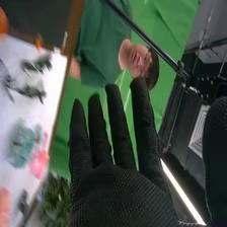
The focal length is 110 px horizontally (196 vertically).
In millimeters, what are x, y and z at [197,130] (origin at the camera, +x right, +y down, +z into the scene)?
(1494, 178, 2057)

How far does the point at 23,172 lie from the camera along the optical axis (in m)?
0.272

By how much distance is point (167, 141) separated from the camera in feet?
9.120

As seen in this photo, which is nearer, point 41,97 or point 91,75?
point 41,97

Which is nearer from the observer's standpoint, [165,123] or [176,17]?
[176,17]

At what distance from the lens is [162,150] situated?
290.3 cm

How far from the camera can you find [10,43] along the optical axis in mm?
151

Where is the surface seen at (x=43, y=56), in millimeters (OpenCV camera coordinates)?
(-150, -67, 239)

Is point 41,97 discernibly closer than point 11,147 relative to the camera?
No

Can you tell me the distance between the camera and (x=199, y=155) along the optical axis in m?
2.008

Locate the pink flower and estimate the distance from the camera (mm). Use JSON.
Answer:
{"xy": [40, 162], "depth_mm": 326}

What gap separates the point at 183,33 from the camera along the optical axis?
148.8cm

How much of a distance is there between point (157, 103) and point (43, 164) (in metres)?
1.510

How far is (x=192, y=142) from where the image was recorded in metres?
2.076

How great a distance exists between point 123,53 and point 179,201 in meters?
2.094

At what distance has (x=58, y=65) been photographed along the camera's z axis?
0.336 metres

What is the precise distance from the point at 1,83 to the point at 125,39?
0.796 metres

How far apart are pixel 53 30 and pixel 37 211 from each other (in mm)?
2871

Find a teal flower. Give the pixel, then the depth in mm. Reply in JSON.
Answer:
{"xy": [21, 144], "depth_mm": 207}
